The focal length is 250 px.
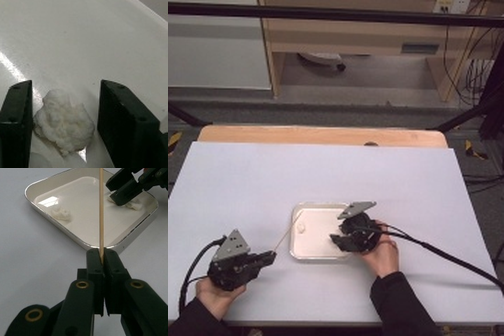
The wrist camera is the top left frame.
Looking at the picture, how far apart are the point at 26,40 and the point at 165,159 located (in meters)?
0.090

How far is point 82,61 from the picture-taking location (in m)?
0.126

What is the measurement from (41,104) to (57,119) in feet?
0.051

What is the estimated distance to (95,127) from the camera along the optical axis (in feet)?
0.370

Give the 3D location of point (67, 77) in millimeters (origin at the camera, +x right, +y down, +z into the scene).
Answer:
(-8, -3, 121)

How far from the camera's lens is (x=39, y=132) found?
0.341ft

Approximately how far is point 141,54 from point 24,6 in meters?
0.068

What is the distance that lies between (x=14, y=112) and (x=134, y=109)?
3.5 cm

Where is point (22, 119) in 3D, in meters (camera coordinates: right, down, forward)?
(-0.018, 0.010, 0.070)

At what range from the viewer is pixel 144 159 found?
0.242ft

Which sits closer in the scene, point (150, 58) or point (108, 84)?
point (108, 84)

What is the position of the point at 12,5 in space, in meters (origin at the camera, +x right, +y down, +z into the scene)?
(-0.041, -0.045, 0.135)

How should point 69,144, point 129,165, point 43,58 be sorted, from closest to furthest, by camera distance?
point 129,165
point 69,144
point 43,58

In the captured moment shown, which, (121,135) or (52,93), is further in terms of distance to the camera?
(52,93)

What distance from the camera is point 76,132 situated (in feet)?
0.337

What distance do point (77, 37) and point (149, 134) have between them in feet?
0.244

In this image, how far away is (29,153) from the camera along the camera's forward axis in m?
0.093

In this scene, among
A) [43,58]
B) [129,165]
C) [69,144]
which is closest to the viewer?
[129,165]

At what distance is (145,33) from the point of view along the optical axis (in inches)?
5.40

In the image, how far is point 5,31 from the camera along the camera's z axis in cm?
12.8

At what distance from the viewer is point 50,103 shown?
10.6 cm

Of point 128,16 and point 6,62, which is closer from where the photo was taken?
point 6,62

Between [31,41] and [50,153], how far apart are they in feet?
0.190
